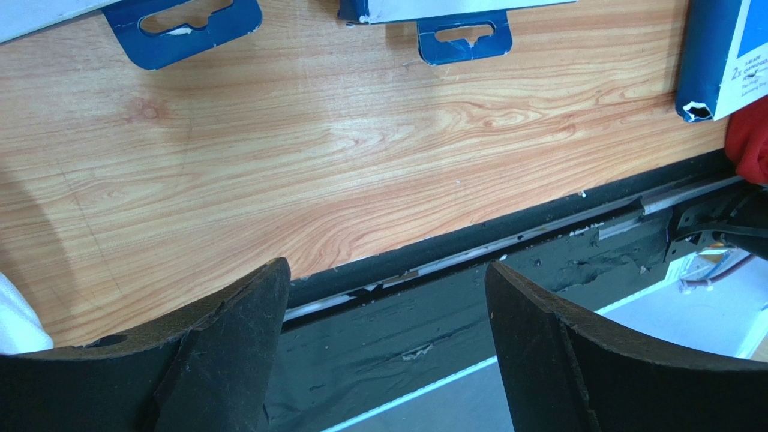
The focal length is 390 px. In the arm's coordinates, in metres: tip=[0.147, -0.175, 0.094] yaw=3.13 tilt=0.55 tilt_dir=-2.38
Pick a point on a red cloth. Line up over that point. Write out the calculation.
Red cloth: at (747, 128)
Where the gripper would land: (325, 183)
Error right in the picture ≈ 0.370 m
Error up in the picture ≈ -0.001 m
Picture right, in the arm's axes = (cos(yaw), sin(yaw)) = (cos(3.13), sin(3.13)) = (-1.000, 0.012)
Picture up, in the arm's axes = (-sin(yaw), cos(yaw)) = (-0.012, -1.000)
Move = error right × picture right + error up × picture up = 0.370 × (-1.000, 0.012) + (-0.001) × (-0.012, -1.000) = (-0.370, 0.005) m
Goal = tip + move = (0.147, -0.175) + (-0.370, 0.005) = (-0.223, -0.170) m
Distance to move = √((-0.370)² + 0.005²) = 0.370 m
Lined up already (within 0.02 m)? 0.370 ≥ 0.02, so no
